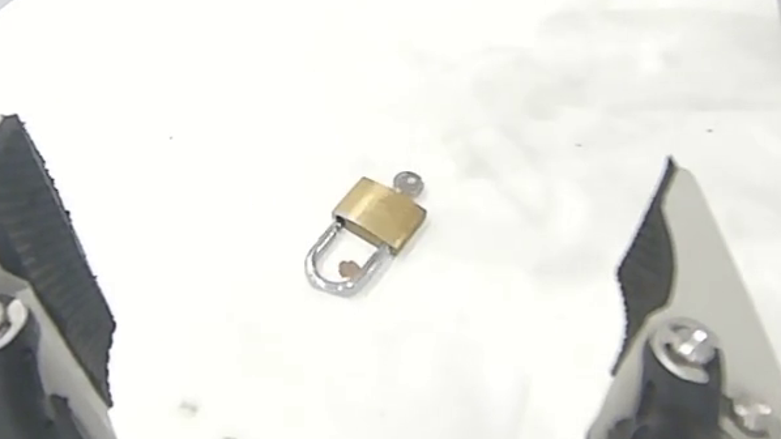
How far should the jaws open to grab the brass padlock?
about 0.042 m
